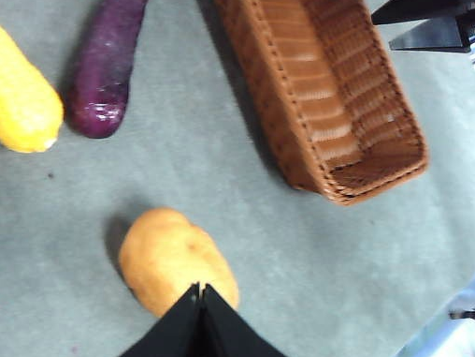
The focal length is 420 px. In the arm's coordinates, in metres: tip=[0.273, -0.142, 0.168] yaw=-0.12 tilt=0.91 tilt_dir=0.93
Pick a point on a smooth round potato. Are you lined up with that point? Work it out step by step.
Smooth round potato: pixel (167, 254)
Spot straight below the gripper: (61, 343)
Error right in the picture ≈ 0.043 m
Error up in the picture ≈ 0.049 m
Picture right, in the arm's axes = (cos(yaw), sin(yaw)) = (cos(-0.12), sin(-0.12)) = (0.993, -0.120)
Picture up, in the arm's axes = (-sin(yaw), cos(yaw)) = (0.120, 0.993)
Move = error right × picture right + error up × picture up = 0.043 × (0.993, -0.120) + 0.049 × (0.120, 0.993) = (0.049, 0.043) m
New position = tip + move = (0.273, -0.142) + (0.049, 0.043) = (0.322, -0.099) m
Distance to move = √(0.049² + 0.043²) = 0.065 m
Lined up (within 0.02 m)? 0.065 ≥ 0.02, so no
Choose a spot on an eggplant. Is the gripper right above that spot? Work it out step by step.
Eggplant: pixel (98, 90)
Spot straight below the gripper: (61, 343)
Error right in the picture ≈ -0.006 m (measured parallel to the ground, though from here the point appears right of the landing spot)
Error up in the picture ≈ 0.154 m
Picture right, in the arm's axes = (cos(yaw), sin(yaw)) = (cos(-0.12), sin(-0.12)) = (0.993, -0.120)
Picture up, in the arm's axes = (-sin(yaw), cos(yaw)) = (0.120, 0.993)
Move = error right × picture right + error up × picture up = -0.006 × (0.993, -0.120) + 0.154 × (0.120, 0.993) = (0.013, 0.154) m
New position = tip + move = (0.273, -0.142) + (0.013, 0.154) = (0.286, 0.012) m
Distance to move = √(0.013² + 0.154²) = 0.155 m
Lined up (within 0.02 m)? 0.155 ≥ 0.02, so no
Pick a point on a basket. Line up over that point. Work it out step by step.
Basket: pixel (346, 139)
Spot straight below the gripper: (61, 343)
Error right in the picture ≈ 0.288 m
Error up in the picture ≈ 0.232 m
Picture right, in the arm's axes = (cos(yaw), sin(yaw)) = (cos(-0.12), sin(-0.12)) = (0.993, -0.120)
Picture up, in the arm's axes = (-sin(yaw), cos(yaw)) = (0.120, 0.993)
Move = error right × picture right + error up × picture up = 0.288 × (0.993, -0.120) + 0.232 × (0.120, 0.993) = (0.314, 0.196) m
New position = tip + move = (0.273, -0.142) + (0.314, 0.196) = (0.587, 0.054) m
Distance to move = √(0.314² + 0.196²) = 0.370 m
Lined up already (within 0.02 m)? 0.370 ≥ 0.02, so no
